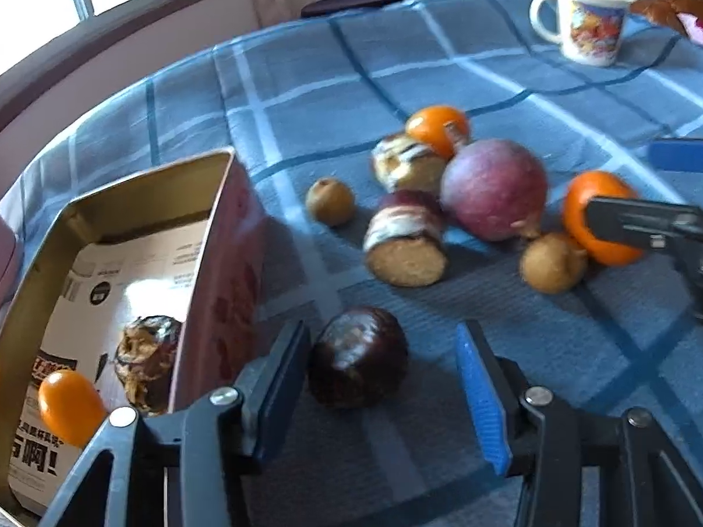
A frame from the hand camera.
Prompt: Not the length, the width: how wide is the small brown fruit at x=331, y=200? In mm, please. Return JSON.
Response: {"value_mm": 26}

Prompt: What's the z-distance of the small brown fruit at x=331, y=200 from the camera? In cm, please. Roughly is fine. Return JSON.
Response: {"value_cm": 18}

